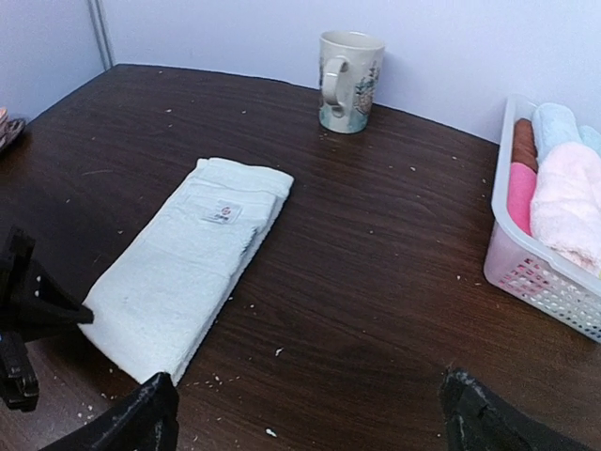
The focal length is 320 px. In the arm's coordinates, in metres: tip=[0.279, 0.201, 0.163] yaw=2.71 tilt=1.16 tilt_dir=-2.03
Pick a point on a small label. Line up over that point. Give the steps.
Small label: pixel (226, 211)
Going straight down, the gripper lands at: (301, 433)
Error right in the image ≈ -0.078 m
Error up in the image ≈ 0.208 m
Image right, in the arm's axes = (cos(yaw), sin(yaw)) = (cos(2.71), sin(2.71)) = (-0.908, 0.418)
Image up, in the arm's axes = (-sin(yaw), cos(yaw)) = (-0.418, -0.908)
Move = error right × image right + error up × image up = -0.078 × (-0.908, 0.418) + 0.208 × (-0.418, -0.908) = (-0.016, -0.221) m
Goal = tip + move = (0.279, 0.201) + (-0.016, -0.221) = (0.263, -0.020) m
Distance to move = √((-0.016)² + (-0.221)²) = 0.222 m
Lined up to begin with (within 0.02 m)? 0.222 ≥ 0.02, so no
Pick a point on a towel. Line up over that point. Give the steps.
Towel: pixel (157, 301)
Going straight down, the gripper lands at: (301, 433)
Error right in the image ≈ -0.128 m
Error up in the image ≈ 0.102 m
Image right, in the arm's axes = (cos(yaw), sin(yaw)) = (cos(2.71), sin(2.71)) = (-0.908, 0.418)
Image up, in the arm's axes = (-sin(yaw), cos(yaw)) = (-0.418, -0.908)
Move = error right × image right + error up × image up = -0.128 × (-0.908, 0.418) + 0.102 × (-0.418, -0.908) = (0.074, -0.146) m
Goal = tip + move = (0.279, 0.201) + (0.074, -0.146) = (0.353, 0.055) m
Distance to move = √(0.074² + (-0.146)²) = 0.164 m
Lined up to begin with (within 0.02 m)? 0.164 ≥ 0.02, so no
